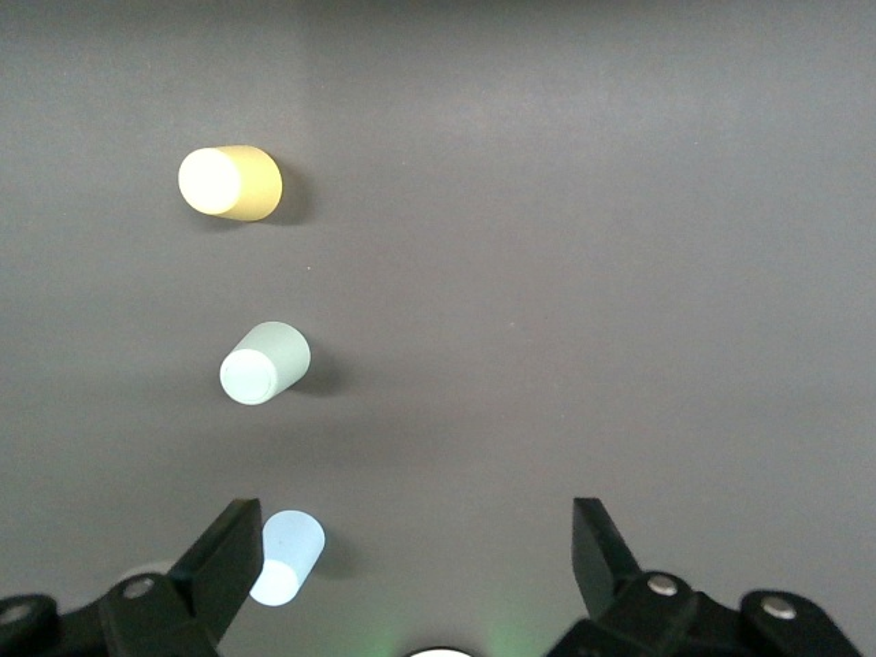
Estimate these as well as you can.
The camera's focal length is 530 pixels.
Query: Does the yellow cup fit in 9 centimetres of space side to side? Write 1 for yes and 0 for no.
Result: 1
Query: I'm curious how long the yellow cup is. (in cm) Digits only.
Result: 10.0
